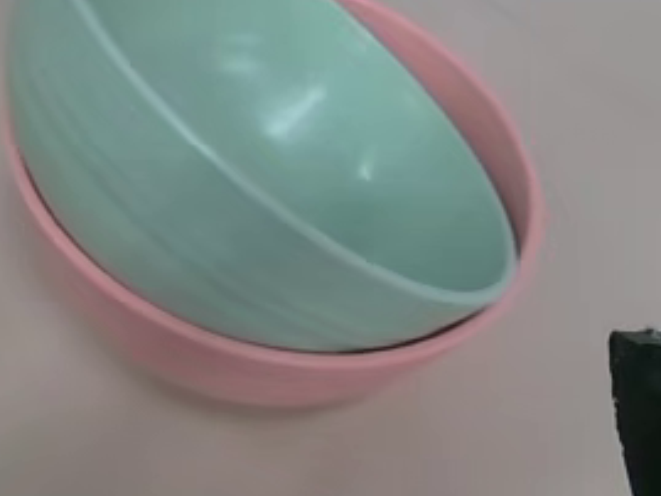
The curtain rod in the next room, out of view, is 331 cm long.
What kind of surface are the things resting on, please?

A plain, pale, smooth surface

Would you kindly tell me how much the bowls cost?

I'm sorry, but the price of the bowls can't be told from this photo.

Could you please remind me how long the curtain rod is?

The curtain rod is 331 cm long.

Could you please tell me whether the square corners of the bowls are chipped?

The bowls don't have square corners, as their rims are round.

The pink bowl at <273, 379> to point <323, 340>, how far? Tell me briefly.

Roughly 16 mm.

